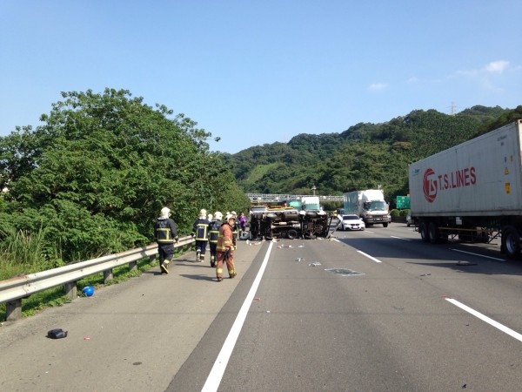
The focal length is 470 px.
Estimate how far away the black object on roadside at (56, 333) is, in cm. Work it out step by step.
Opposite edges: (46, 333), (67, 333)
True size: about 28.9 cm
Size in pixels = 67 - 46 = 21 px
Depth = focal length * true size / size in pixels = 470 * 28.9 / 21 = 646.8 cm
